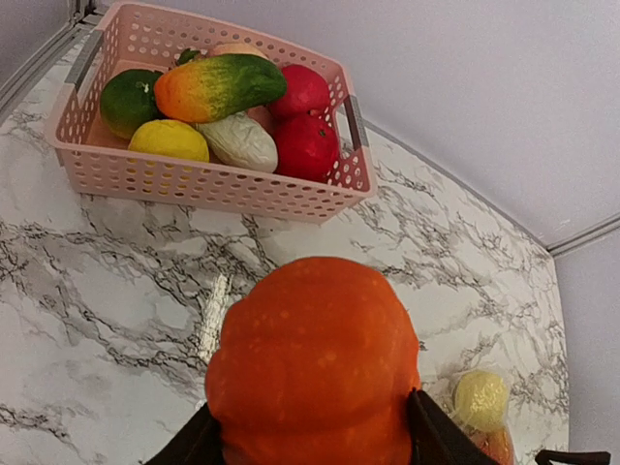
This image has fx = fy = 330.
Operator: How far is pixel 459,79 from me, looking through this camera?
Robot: 42.5 cm
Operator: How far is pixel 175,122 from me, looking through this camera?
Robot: 24.9 cm
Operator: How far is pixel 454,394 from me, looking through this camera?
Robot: 35.4 cm
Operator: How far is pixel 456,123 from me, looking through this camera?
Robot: 49.9 cm
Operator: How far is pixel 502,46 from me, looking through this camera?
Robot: 35.7 cm
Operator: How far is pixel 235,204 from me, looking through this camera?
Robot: 30.1 cm
